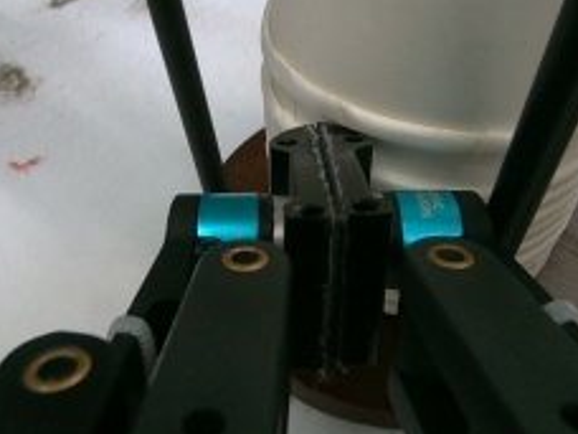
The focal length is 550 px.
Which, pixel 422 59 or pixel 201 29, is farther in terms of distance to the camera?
pixel 201 29

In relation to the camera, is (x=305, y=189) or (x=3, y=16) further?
(x=3, y=16)

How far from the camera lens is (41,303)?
153 mm

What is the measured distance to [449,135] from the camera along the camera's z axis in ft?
0.289

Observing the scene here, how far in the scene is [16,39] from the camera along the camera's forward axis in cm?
24.3

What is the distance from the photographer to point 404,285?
70 millimetres

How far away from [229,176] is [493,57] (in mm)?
94

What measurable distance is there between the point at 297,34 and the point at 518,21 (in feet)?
0.114

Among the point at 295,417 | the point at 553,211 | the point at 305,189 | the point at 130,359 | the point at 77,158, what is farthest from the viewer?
the point at 77,158

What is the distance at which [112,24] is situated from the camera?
0.809ft

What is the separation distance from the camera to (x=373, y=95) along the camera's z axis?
0.089m

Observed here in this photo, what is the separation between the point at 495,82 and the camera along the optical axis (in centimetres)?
8.4

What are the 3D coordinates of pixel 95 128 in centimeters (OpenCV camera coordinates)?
(-7.2, -3.3, 20.0)

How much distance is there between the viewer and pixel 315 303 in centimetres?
8.1

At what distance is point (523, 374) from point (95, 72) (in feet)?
0.698

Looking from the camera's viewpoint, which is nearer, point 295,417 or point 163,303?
point 163,303

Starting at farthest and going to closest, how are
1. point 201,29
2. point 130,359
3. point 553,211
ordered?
point 201,29
point 553,211
point 130,359

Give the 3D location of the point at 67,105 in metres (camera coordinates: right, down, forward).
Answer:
(-0.086, -0.043, 0.210)

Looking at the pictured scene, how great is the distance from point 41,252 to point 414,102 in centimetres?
12.5

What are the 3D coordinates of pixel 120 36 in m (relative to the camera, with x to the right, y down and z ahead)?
(-0.075, -0.080, 0.239)

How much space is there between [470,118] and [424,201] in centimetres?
1.8

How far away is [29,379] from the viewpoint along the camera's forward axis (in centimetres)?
5.1

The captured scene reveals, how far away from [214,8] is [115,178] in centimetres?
11.0
